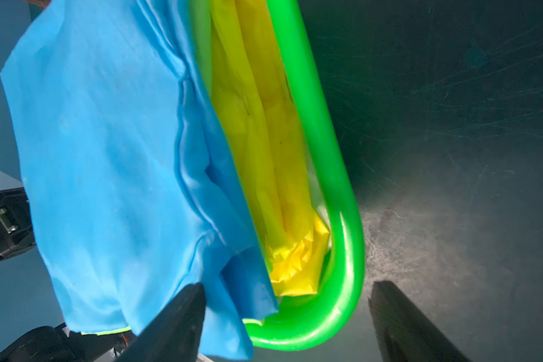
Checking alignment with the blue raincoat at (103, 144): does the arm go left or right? left
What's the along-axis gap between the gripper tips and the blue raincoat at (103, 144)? 2.2 inches
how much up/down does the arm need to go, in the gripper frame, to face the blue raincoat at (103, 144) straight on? up 1.6 inches
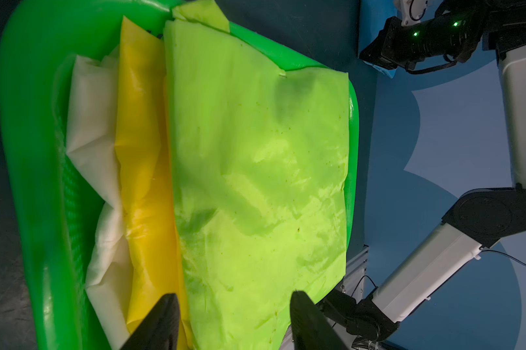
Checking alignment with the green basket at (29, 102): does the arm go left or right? left
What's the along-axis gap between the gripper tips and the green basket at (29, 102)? 1.4 inches
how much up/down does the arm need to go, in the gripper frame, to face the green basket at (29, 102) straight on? up 2.6 inches
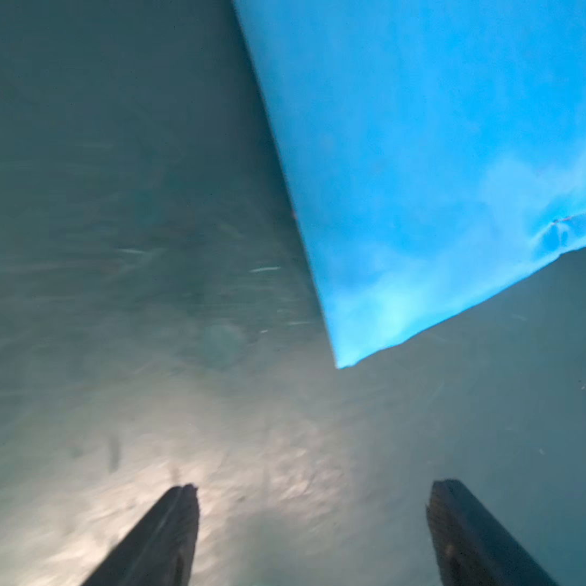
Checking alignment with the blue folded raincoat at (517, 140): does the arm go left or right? right
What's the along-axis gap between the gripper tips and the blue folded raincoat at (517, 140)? 3.0 inches
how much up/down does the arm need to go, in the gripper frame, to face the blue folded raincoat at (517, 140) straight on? up 3.2 inches
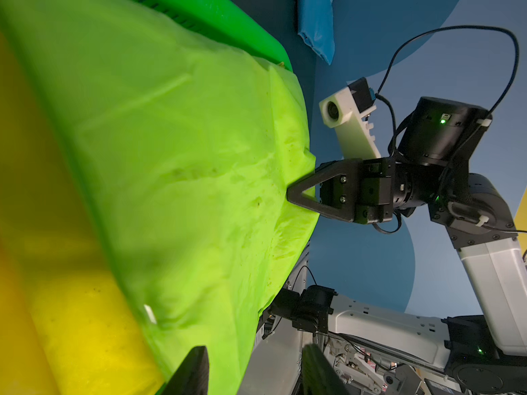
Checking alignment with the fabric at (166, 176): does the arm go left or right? left
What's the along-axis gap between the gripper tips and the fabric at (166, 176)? 1.6 inches
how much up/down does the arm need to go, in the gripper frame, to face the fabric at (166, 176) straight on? up 2.1 inches
